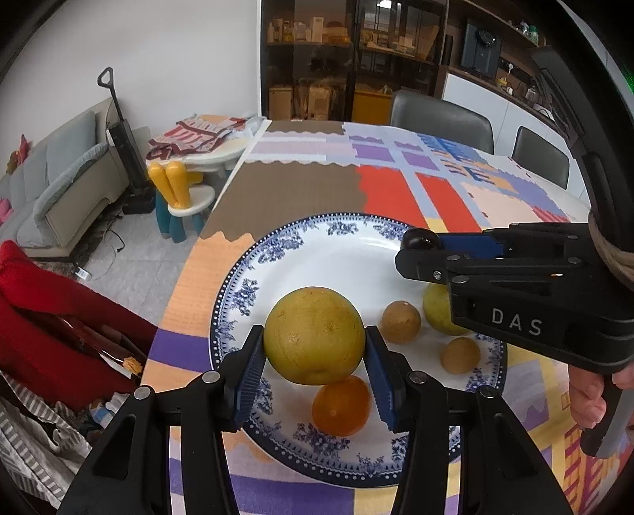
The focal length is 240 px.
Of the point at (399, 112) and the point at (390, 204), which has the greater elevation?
It's the point at (399, 112).
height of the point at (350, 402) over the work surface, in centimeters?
Its height is 2.7 centimeters.
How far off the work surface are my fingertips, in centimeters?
The tips are 2.5 centimeters up.
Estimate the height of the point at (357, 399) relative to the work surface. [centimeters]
Its height is 2.5 centimeters.
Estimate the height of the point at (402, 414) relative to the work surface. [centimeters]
It's 6.4 centimeters up.
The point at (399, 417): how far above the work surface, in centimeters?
It's 6.4 centimeters up.
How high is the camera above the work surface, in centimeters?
It's 14.6 centimeters up.
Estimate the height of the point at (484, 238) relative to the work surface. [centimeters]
Its height is 7.0 centimeters.
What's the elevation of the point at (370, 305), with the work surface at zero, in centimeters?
It's 0.0 centimeters up.
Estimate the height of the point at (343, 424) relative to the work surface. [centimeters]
Its height is 2.3 centimeters.
